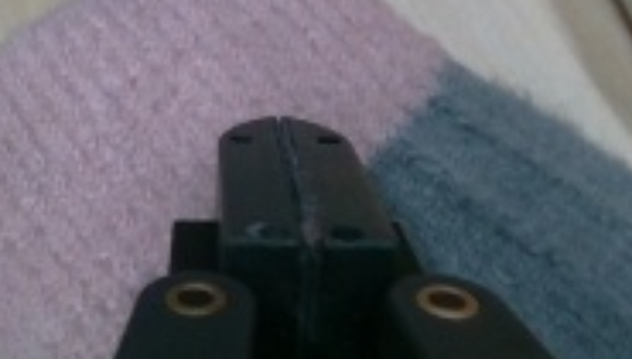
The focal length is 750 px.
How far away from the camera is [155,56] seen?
0.437ft

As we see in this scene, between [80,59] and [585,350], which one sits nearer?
[585,350]

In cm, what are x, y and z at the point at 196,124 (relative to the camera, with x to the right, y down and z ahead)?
(-2.1, -1.0, 12.8)

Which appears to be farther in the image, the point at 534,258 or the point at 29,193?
the point at 29,193

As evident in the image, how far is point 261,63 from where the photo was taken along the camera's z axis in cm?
13.3

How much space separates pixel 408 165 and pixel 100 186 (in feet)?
0.173

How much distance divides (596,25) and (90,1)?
0.306 ft

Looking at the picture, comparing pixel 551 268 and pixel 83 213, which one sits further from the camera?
pixel 83 213

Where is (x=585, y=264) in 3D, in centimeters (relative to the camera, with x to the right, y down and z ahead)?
(3.3, 1.0, 10.0)

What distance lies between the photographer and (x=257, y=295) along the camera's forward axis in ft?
0.249

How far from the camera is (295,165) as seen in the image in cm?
9.0

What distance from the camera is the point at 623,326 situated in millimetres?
98

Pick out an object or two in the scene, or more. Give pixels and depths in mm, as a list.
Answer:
- pink-and-grey knitted wool sleeve (165, 124): 128 mm

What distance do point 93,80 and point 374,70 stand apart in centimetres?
5.0

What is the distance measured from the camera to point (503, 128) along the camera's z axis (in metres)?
0.116

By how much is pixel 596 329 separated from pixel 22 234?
0.087 metres

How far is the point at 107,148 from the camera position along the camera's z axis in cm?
12.7

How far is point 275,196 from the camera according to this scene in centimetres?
8.3
